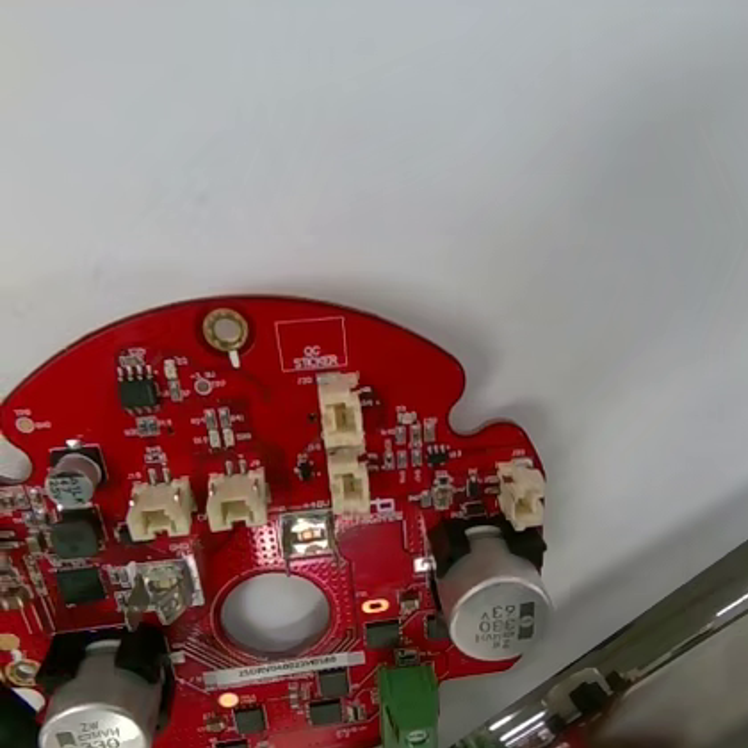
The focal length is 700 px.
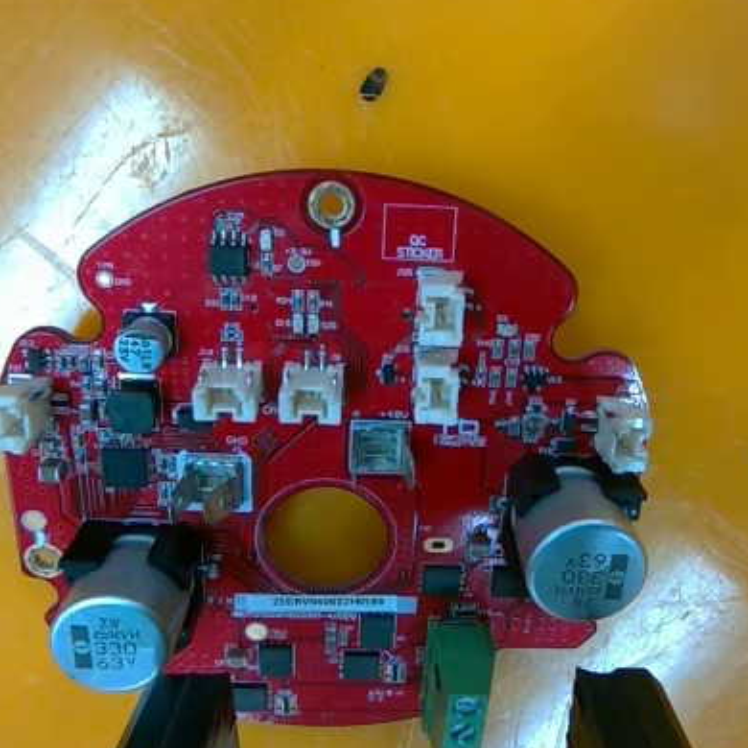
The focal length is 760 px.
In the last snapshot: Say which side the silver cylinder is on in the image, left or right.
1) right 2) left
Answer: 1) right
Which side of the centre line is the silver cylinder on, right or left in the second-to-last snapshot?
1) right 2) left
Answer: 1) right
